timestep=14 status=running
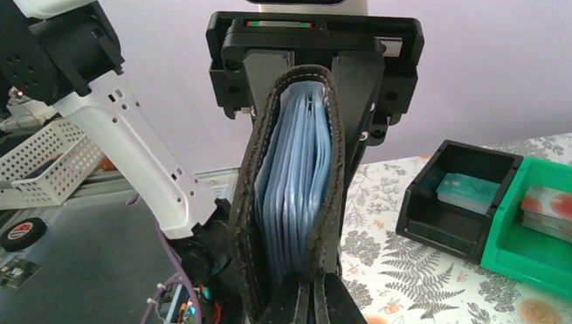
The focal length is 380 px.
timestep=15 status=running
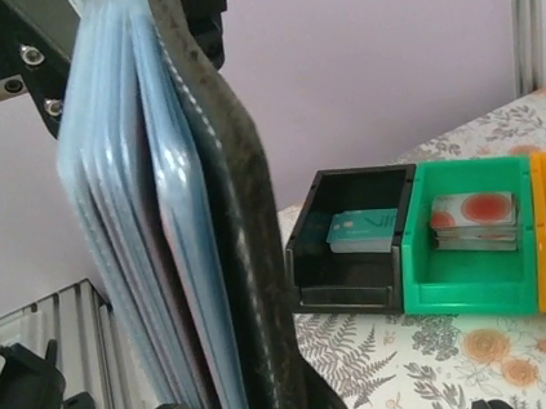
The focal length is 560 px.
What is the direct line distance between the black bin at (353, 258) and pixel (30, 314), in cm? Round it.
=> 43 centimeters
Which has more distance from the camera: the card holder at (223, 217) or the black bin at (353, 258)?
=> The black bin
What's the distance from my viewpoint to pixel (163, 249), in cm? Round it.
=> 8 centimeters
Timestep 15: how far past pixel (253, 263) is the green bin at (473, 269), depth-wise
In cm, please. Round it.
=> 49 centimeters
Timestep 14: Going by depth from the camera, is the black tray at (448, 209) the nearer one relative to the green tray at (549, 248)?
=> No
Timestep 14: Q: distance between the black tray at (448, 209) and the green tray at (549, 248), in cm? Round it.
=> 14 centimeters
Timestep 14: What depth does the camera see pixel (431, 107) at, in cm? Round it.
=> 70 centimeters
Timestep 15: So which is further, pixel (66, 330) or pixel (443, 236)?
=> Pixel (66, 330)
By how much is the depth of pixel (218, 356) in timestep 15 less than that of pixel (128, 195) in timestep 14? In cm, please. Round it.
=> 74 centimeters
